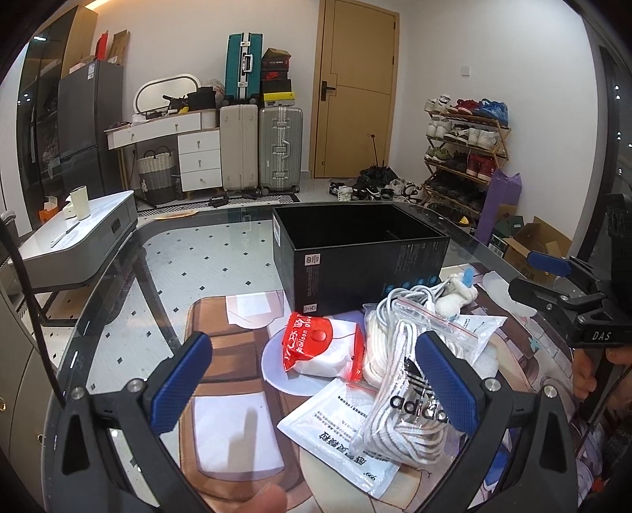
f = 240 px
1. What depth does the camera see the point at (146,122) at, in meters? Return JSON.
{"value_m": 1.278}
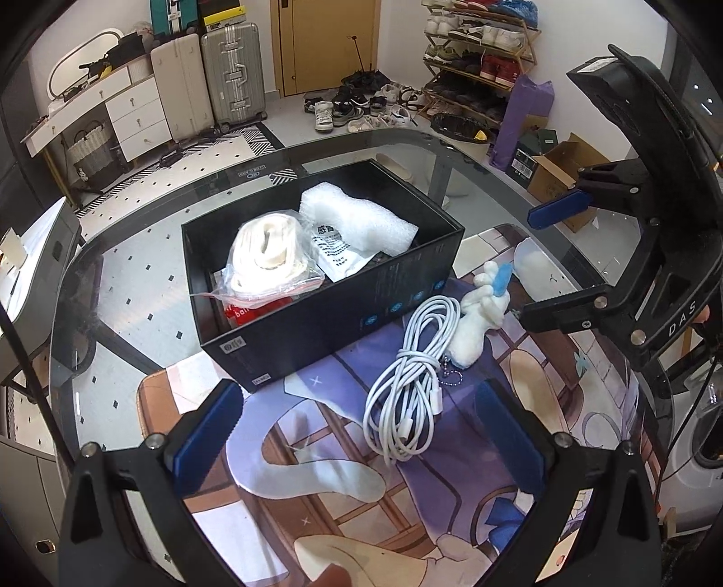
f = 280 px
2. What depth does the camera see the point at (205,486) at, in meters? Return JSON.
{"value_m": 0.138}
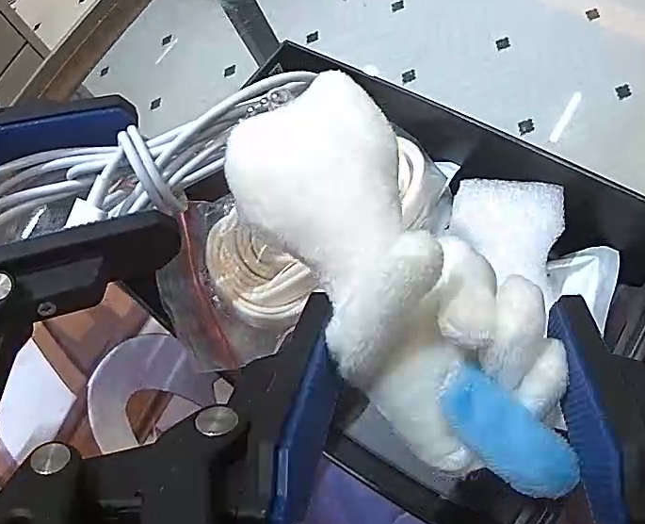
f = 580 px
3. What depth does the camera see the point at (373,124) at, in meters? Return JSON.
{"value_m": 0.107}
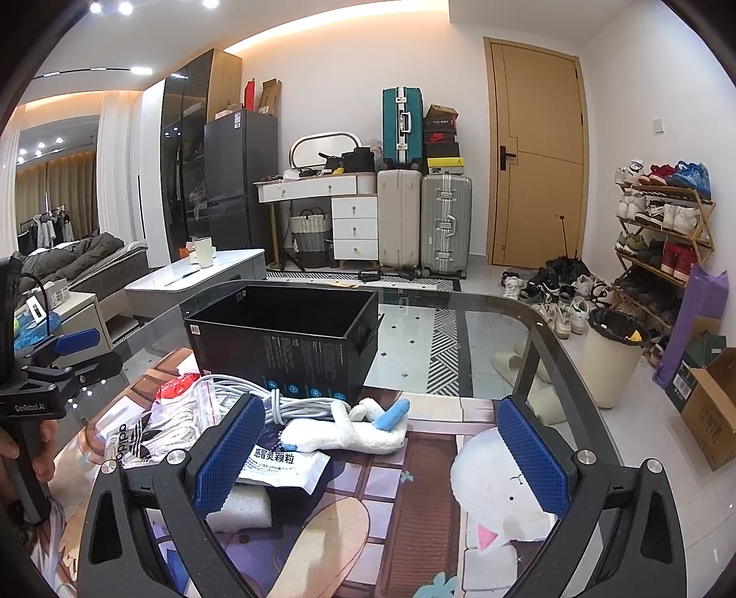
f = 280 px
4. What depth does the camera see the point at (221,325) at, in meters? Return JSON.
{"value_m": 0.223}
